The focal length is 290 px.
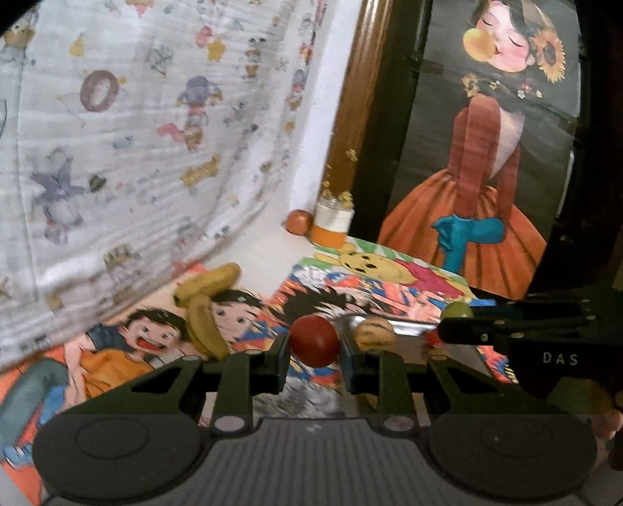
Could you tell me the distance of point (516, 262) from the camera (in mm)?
826

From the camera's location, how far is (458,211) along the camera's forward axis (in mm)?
833

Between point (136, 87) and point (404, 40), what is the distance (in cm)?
89.2

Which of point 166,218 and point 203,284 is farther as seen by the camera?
point 203,284

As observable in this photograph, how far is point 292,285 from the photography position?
1.483 ft

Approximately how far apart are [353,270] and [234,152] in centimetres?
31.8

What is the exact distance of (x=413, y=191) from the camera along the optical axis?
854 mm

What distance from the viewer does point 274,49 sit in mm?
335

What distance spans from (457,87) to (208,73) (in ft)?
2.653

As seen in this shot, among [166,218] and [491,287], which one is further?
[491,287]

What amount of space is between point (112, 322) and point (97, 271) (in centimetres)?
7.8

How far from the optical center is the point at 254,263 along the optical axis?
0.494m

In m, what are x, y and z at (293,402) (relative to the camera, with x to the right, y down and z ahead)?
(-0.018, 0.119, 0.241)

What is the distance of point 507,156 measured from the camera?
0.723 metres

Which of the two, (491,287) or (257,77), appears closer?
(257,77)

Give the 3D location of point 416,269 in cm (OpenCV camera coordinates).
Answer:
(23.7, -0.1, 64.2)

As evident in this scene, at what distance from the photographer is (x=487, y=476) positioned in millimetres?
37

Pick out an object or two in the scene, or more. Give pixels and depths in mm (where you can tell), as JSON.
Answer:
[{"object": "orange dress", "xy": [483, 156], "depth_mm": 748}, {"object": "green fruit", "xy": [456, 310]}, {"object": "jar", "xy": [331, 222], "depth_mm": 621}, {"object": "orange-red fruit", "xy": [299, 221], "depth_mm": 671}, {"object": "tan fruit", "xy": [375, 333], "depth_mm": 298}, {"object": "tray", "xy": [409, 329], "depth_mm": 387}]
